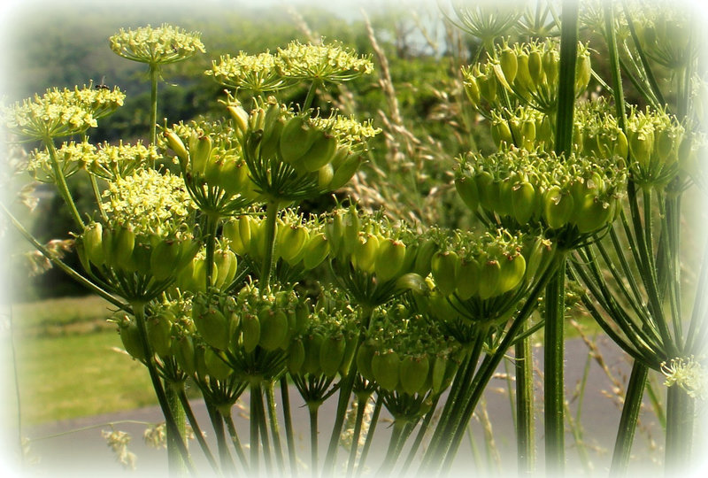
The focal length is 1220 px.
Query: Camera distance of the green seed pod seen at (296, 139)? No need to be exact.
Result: 22 centimeters
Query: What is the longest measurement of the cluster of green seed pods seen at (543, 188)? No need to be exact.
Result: 3 centimeters
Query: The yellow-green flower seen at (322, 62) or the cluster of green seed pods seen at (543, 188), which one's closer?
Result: The cluster of green seed pods
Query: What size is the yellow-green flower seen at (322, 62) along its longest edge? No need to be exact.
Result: 2 centimeters
